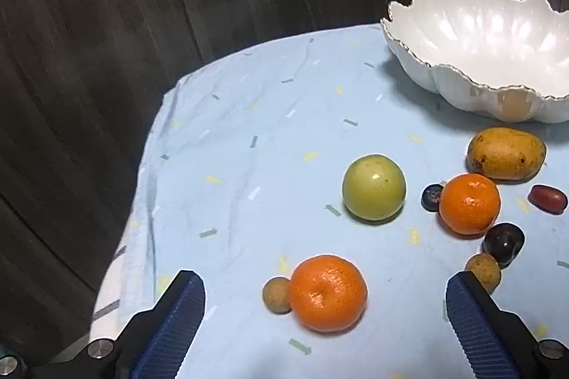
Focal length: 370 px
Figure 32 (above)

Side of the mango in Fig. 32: right.
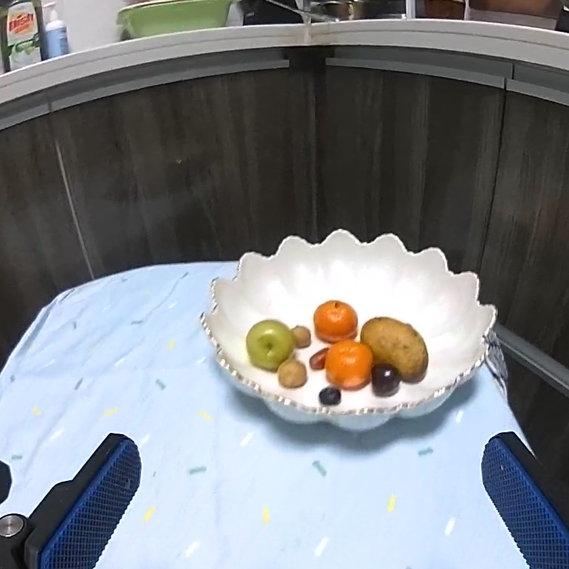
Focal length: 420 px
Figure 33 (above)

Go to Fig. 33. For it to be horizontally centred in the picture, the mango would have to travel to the left.
